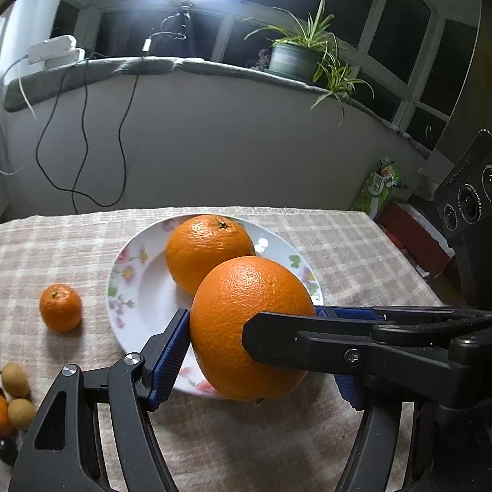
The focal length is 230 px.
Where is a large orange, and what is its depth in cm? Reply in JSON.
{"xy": [205, 241], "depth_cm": 16.7}
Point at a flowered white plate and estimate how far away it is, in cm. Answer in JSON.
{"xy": [144, 298], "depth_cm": 16.8}
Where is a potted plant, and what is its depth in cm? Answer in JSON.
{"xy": [298, 53], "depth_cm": 43.6}
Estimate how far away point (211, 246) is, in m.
0.166
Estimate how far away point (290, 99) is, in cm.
48.9
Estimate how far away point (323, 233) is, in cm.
33.4
